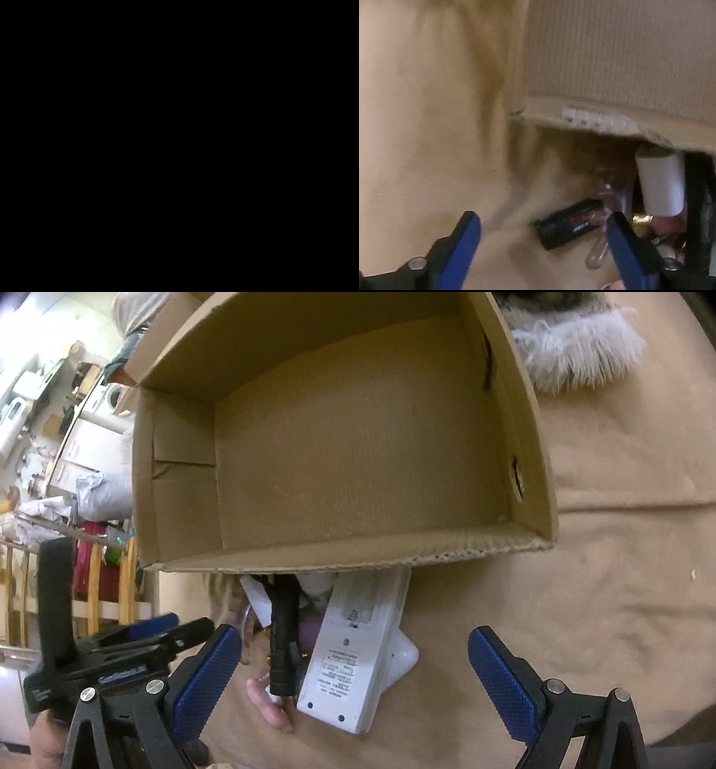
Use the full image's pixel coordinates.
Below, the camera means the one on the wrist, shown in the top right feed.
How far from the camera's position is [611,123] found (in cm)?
7.1

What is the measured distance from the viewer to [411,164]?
0.14 m

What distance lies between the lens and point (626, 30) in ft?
0.50

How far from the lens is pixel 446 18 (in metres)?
0.15

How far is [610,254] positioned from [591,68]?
0.415 feet

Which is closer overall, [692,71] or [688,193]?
[688,193]

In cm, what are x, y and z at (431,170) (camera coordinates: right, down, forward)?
(-6.5, 1.5, 14.0)

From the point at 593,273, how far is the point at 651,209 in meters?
0.06

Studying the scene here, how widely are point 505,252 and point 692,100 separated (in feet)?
0.59

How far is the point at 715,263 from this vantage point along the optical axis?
0.382ft

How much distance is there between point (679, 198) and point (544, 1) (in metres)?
0.15

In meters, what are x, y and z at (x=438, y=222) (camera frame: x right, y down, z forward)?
(-0.061, 0.047, 0.138)

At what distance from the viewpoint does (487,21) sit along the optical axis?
5.92 inches

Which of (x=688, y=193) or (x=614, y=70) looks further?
(x=614, y=70)

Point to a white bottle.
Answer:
(660,186)

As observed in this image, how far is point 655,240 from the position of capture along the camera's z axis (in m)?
0.15

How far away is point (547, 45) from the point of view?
15.1 centimetres

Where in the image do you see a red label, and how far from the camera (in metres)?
[570, 225], 0.141 metres
